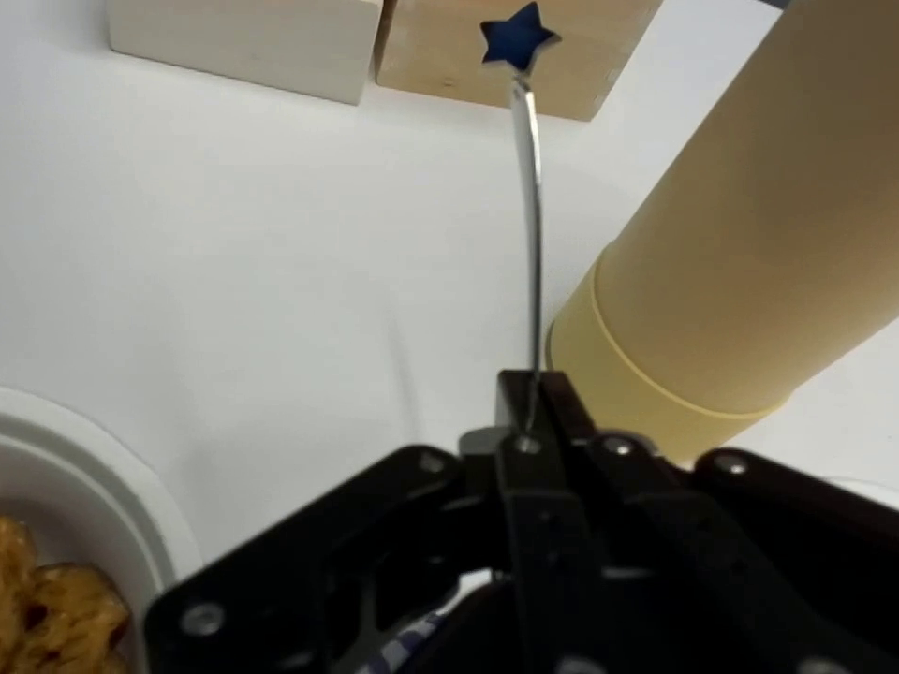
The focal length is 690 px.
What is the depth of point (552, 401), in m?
0.149
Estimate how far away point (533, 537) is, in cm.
9.4
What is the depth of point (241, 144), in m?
0.345
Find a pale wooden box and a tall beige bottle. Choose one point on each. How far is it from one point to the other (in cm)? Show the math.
Pale wooden box: pixel (292, 45), depth ≈ 35.4 cm
Tall beige bottle: pixel (817, 213), depth ≈ 19.3 cm
Gap across the image ≈ 20.8 cm
Depth gap = 35.4 − 19.3 = 16.1 cm
Straight-line distance = √(gap across the image² + depth gap²) = √(20.8² + 16.1²) = 26.3 cm
